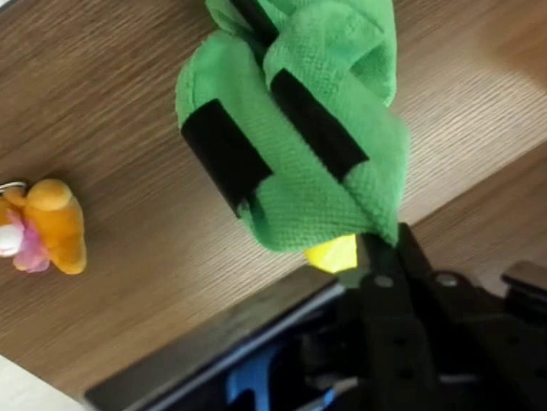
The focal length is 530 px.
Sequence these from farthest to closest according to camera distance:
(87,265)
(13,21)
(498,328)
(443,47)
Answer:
(87,265) > (443,47) > (13,21) > (498,328)

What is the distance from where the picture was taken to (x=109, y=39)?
29.3cm

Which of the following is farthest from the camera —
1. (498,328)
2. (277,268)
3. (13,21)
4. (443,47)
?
(277,268)

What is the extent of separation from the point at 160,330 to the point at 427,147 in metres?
0.249

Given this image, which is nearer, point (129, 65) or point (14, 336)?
point (129, 65)

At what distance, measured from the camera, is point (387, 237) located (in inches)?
6.12

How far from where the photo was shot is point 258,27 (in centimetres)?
21.9

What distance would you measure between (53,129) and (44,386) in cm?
136.5

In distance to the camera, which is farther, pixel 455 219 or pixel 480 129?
pixel 455 219

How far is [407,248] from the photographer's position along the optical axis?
0.151 m

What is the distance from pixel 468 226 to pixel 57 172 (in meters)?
0.315

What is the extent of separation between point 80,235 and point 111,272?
0.176 feet

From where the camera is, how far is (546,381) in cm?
8.3

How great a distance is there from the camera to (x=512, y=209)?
1.417ft

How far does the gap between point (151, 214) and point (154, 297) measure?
2.97 inches

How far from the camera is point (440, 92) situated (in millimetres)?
356

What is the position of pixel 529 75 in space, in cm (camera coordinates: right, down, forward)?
(18.0, -9.1, 36.1)

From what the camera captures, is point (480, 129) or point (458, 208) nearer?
point (480, 129)

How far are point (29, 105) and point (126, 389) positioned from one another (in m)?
0.256

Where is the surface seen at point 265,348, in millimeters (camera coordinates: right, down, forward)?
(-1, 28, 104)

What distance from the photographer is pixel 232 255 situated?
40.2cm

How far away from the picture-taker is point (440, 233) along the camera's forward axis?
0.431m

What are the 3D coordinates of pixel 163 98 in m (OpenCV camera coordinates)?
(-0.065, -0.064, 0.319)
